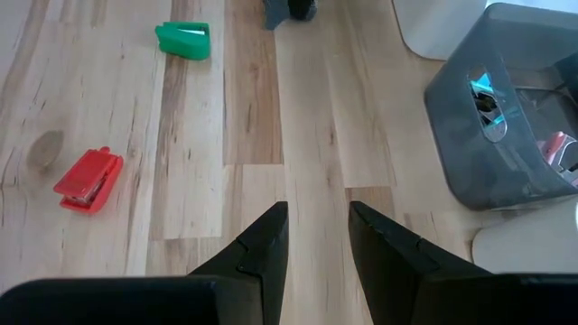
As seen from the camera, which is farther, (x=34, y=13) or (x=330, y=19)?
(x=330, y=19)

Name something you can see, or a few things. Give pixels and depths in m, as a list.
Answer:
- green stapler [185, 40]: 0.217 m
- red stapler [88, 181]: 0.162 m

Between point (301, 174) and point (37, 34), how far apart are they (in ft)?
0.714

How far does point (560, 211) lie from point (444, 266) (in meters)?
0.147

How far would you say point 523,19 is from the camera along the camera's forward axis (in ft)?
0.722

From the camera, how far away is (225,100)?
22.3 cm

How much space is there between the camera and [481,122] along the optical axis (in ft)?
0.652

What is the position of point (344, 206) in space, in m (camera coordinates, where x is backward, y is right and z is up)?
(-0.210, 0.036, -0.031)

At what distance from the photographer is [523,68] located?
0.974 ft

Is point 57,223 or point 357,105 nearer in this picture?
point 57,223

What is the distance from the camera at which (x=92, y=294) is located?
0.035 m

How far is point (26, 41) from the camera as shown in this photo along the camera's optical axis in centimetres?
20.7

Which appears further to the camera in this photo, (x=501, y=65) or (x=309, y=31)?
(x=309, y=31)

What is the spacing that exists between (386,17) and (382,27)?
0.016m

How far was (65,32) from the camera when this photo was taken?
21.6cm

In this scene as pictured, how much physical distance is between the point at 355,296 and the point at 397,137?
130mm

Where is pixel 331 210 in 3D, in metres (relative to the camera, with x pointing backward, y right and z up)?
(-0.207, 0.026, -0.034)

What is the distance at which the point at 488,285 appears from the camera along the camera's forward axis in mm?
40
